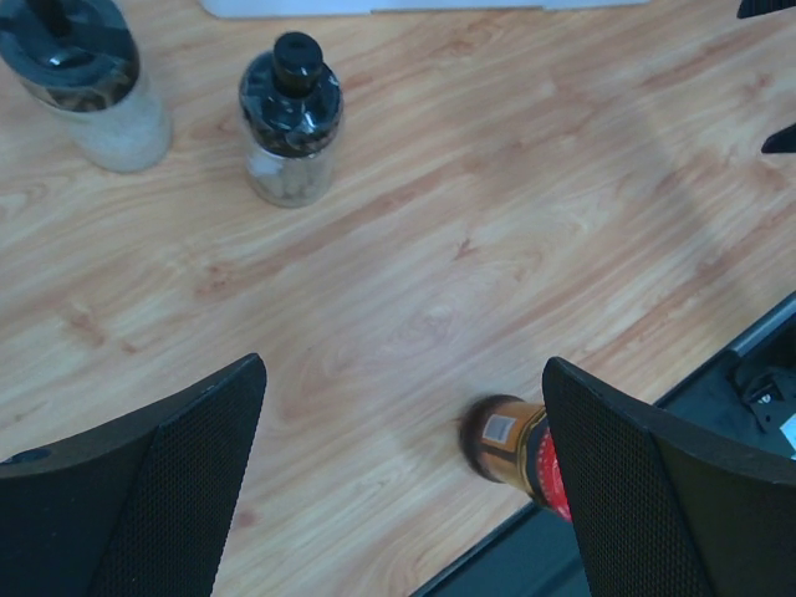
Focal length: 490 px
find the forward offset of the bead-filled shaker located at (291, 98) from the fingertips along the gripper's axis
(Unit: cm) 17.1 cm.
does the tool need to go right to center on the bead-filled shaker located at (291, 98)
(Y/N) N.
